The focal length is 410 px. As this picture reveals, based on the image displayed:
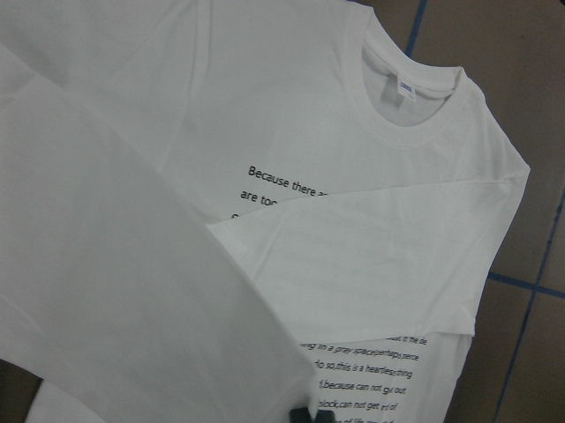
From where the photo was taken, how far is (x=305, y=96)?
40.2 centimetres

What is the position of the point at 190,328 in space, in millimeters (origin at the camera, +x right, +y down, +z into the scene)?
(-51, 63, 227)

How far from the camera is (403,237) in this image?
0.491 meters

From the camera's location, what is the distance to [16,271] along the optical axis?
0.260 meters

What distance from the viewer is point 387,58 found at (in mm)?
444

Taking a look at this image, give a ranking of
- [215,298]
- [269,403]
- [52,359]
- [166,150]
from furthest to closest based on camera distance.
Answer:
[166,150]
[52,359]
[215,298]
[269,403]

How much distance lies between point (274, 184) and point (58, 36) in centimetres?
21.1

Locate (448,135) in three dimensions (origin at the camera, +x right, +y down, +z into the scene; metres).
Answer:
(0.204, -0.097, 0.506)

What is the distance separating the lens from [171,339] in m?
0.228

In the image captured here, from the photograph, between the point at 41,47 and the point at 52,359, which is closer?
the point at 52,359

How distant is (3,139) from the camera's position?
26.7cm

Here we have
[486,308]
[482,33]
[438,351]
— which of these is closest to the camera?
[482,33]

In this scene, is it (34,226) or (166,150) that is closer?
(34,226)

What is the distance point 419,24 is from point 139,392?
0.455 metres

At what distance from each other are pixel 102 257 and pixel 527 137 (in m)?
0.588

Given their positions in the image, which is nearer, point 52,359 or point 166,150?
point 52,359

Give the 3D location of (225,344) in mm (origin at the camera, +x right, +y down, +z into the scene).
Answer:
(-30, 69, 218)

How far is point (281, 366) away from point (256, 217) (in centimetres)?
20.9

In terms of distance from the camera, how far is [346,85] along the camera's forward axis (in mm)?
423

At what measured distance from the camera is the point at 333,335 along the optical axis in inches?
18.04

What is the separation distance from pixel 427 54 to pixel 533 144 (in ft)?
0.822

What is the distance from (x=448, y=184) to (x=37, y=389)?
47.8 cm

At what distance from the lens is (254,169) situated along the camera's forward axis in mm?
386
